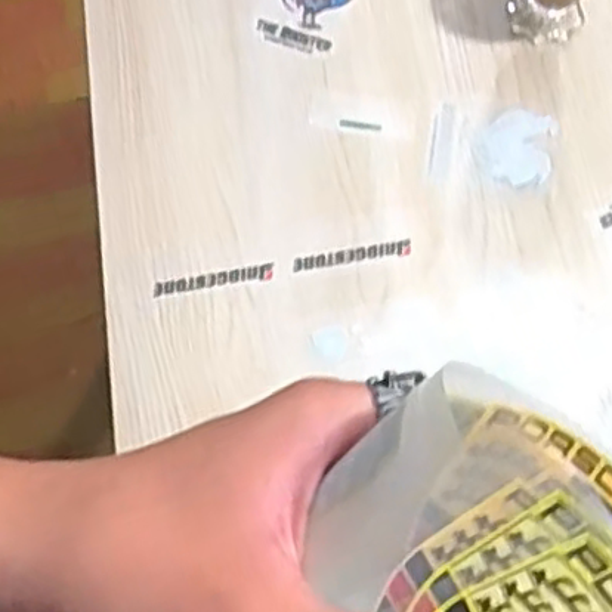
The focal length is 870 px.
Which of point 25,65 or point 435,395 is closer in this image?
point 435,395

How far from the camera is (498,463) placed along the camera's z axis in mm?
225

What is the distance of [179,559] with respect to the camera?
7.98 inches

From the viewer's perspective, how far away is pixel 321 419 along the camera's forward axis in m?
0.228

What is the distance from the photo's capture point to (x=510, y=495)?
0.223 m

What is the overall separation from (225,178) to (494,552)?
1.774ft

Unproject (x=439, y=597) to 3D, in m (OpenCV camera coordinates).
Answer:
(0.034, 0.075, 0.227)

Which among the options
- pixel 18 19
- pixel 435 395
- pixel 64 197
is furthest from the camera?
pixel 18 19

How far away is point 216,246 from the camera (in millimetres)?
704

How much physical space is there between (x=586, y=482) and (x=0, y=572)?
0.144 meters

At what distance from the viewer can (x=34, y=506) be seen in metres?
0.220

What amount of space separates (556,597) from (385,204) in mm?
507

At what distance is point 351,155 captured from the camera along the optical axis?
2.375 ft

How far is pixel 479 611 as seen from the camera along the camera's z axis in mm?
222

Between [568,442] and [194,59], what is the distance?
609 mm

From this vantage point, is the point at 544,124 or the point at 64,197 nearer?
the point at 544,124

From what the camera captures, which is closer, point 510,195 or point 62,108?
point 510,195

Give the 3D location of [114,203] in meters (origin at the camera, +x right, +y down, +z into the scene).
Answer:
(-0.157, -0.085, 0.717)

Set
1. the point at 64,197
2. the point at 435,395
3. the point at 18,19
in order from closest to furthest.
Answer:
1. the point at 435,395
2. the point at 64,197
3. the point at 18,19

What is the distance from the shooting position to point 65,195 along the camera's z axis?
150.0 cm

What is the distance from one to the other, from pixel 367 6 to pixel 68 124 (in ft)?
2.901

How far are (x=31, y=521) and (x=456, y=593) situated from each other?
0.353 feet

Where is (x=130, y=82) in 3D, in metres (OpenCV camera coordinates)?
(-0.151, -0.193, 0.747)
